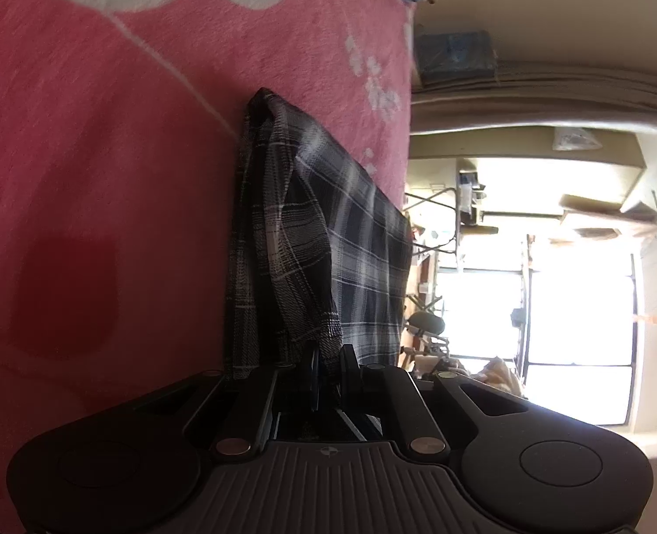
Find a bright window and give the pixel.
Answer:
(583,318)

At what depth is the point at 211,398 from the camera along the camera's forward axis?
7.9cm

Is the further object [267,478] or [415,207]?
[415,207]

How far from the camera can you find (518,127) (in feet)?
4.64

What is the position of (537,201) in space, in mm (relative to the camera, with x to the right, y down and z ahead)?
(1378, -437, 1824)

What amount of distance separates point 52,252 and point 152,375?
0.07 m

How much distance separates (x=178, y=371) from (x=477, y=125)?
1598 millimetres

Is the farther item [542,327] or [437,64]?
[542,327]

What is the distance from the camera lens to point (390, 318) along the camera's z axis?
13.65 inches

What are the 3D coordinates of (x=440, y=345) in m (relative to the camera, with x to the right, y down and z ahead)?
(0.618, 0.428, 1.705)

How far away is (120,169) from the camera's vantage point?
10.3 cm

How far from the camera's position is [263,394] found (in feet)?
0.26

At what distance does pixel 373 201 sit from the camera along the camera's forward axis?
0.30 metres

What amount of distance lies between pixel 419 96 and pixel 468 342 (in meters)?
1.97

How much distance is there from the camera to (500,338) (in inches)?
93.66

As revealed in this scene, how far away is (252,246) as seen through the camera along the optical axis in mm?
158

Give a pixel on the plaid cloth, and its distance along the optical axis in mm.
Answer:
[354, 249], 267 mm

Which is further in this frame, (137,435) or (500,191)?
(500,191)

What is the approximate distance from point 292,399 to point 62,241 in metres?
0.10
